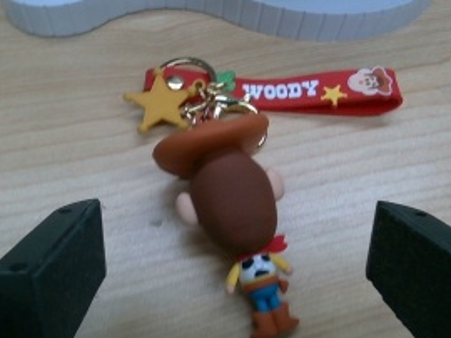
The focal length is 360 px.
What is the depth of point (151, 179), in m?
0.141
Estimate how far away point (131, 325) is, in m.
0.115
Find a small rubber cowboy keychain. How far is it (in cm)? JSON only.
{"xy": [228, 204], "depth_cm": 11.0}
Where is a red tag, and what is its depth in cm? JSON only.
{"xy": [348, 92], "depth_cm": 15.3}
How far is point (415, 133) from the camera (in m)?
0.157
